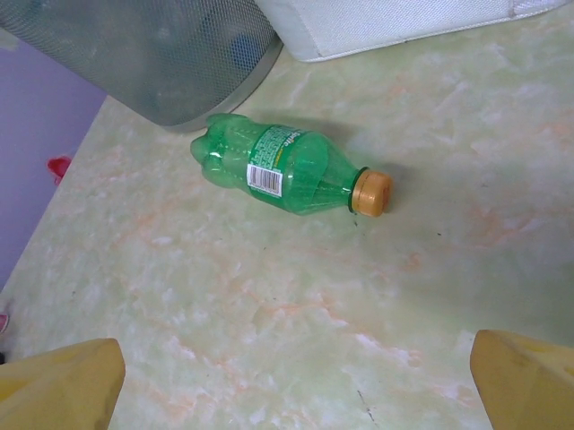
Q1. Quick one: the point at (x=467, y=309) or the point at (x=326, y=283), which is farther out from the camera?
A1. the point at (x=326, y=283)

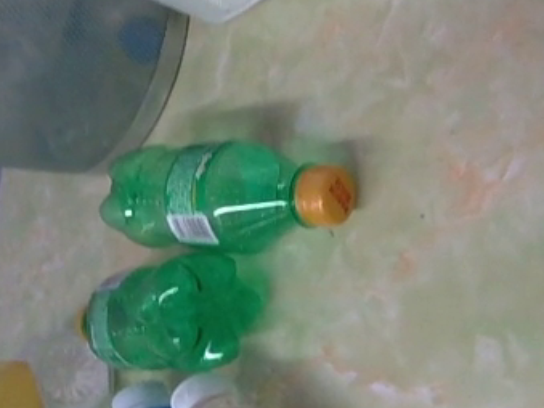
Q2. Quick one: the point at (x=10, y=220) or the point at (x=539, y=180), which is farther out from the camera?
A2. the point at (x=10, y=220)

